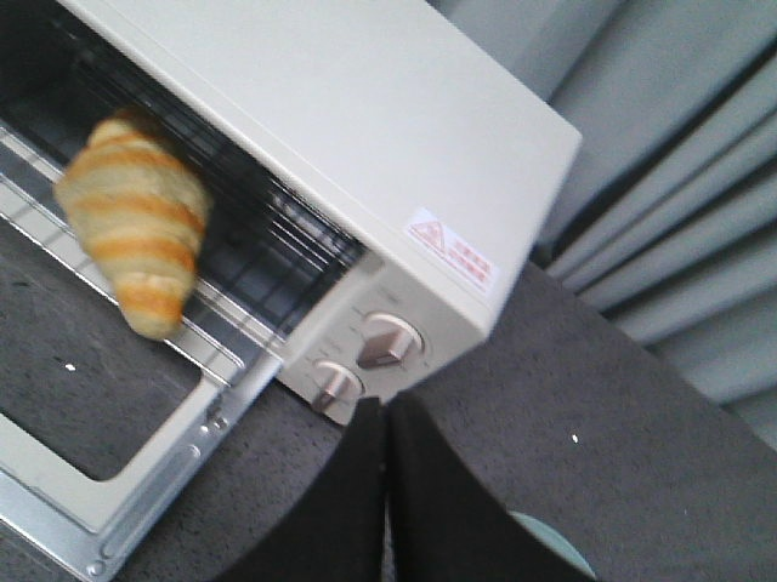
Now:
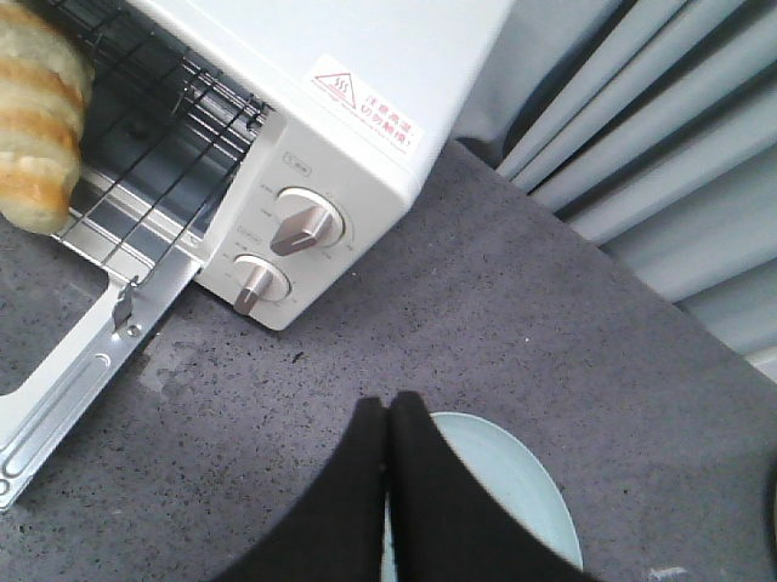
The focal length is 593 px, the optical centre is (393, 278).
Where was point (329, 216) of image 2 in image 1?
[412, 339]
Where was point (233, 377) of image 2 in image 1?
[299, 467]
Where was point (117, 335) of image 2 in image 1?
[205, 427]
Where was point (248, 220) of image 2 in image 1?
[334, 332]
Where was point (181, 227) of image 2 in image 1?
[270, 331]
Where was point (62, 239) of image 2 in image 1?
[172, 343]
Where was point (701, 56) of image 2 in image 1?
[746, 179]
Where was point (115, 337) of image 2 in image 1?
[204, 429]
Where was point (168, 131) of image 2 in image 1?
[258, 239]
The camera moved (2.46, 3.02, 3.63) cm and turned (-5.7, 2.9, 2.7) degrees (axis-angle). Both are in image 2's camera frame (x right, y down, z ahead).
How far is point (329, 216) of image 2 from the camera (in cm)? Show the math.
Match in image 1: (412, 339)
Lens distortion: small
Without the rotation = (412, 339) rotated by (5.7, -2.9, -2.7) degrees = (383, 280)
Disparity in y = 280 - 216 = 64 px
Pixels from centre = 280 - 278 = 2 px
Depth = (focal length * move down - pixels from centre * move ahead) / disparity = (593 * 3.02 - 2 * 3.63) / 64 = (1790.86 - 7.26) / 64 = 1783.6 / 64 = 27.9 cm
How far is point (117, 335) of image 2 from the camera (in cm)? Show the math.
Match in image 1: (205, 427)
Lens distortion: small
Without the rotation = (205, 427) rotated by (5.7, -2.9, -2.7) degrees = (182, 377)
Disparity in x = 182 - 117 = 65 px
Pixels from centre = 182 - 393 = -211 px
Depth = (focal length * move right - pixels from centre * move ahead) / disparity = (593 * 2.46 - (-211) * 3.63) / 65 = (1458.78 - (-765.93)) / 65 = 2224.71 / 65 = 34.2 cm
